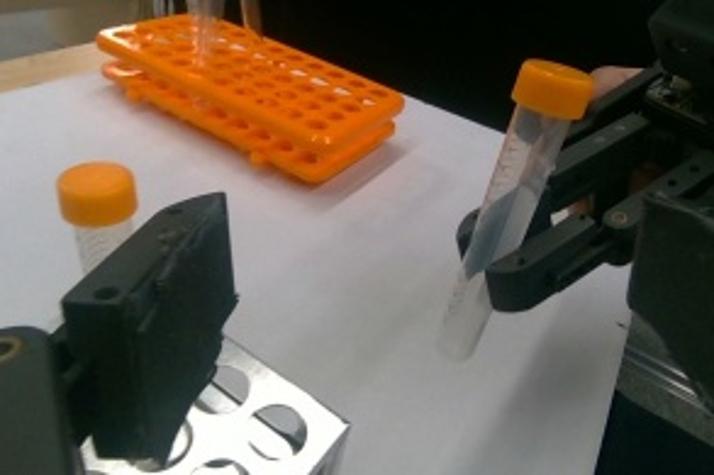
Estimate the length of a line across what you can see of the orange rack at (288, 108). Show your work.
True span ~ 24.7 cm
Edge pixels: (101, 33), (373, 147)
Span in pixels = sqrt((373 - 101)**2 + (147 - 33)**2) = 295 px
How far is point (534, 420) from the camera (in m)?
0.268
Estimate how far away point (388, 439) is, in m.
0.246
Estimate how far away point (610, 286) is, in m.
0.363
